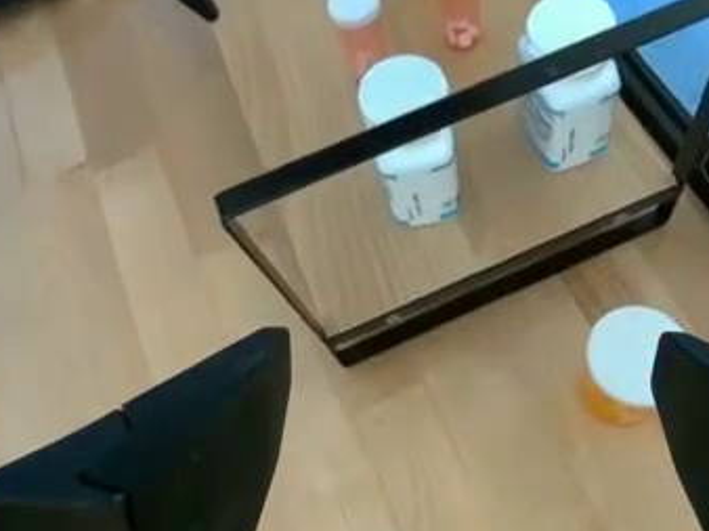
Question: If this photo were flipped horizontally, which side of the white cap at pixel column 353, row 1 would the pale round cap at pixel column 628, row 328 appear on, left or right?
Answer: left

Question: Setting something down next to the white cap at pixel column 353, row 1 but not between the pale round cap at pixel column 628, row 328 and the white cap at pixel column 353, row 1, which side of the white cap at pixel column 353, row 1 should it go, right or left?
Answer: left

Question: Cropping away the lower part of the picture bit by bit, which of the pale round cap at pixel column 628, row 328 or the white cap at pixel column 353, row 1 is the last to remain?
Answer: the white cap

